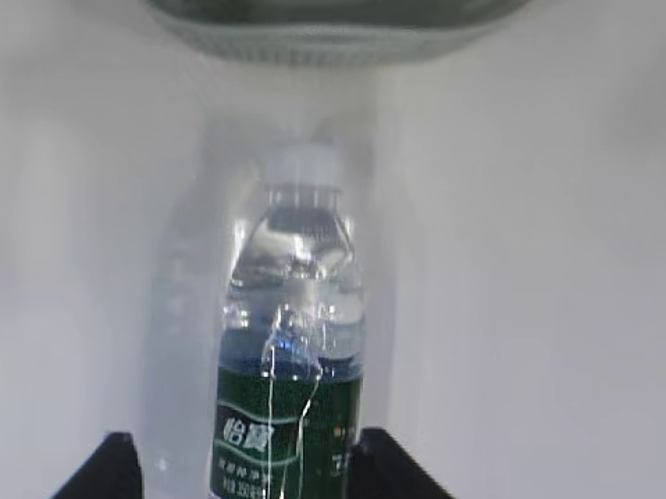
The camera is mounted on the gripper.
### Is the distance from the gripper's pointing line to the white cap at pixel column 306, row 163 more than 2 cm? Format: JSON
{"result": true}

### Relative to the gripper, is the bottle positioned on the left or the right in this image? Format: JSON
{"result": "right"}

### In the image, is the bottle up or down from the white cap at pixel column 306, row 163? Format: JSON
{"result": "down"}

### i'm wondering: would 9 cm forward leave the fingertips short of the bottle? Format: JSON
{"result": true}

